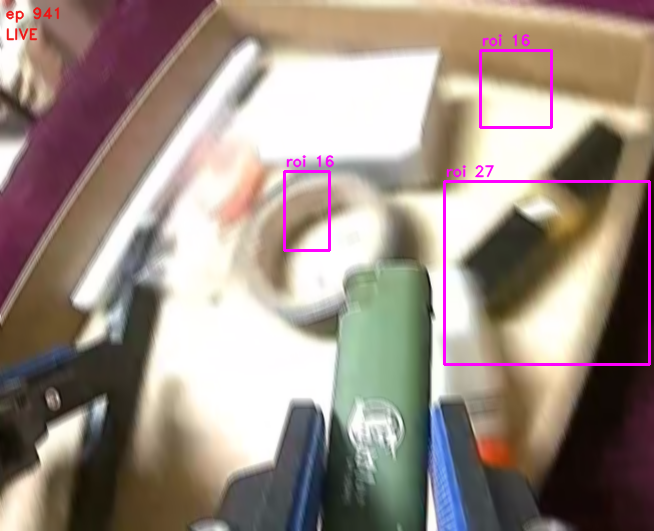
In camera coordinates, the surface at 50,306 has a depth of twenty-four centimetres.
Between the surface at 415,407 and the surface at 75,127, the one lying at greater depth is the surface at 75,127.
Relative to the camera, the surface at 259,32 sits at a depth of twenty-eight centimetres.
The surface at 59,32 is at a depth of one hundred twenty-six centimetres.
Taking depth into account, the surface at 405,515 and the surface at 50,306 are nineteen centimetres apart.
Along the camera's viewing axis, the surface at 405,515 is ten centimetres out.
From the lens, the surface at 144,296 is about twenty-three centimetres away.
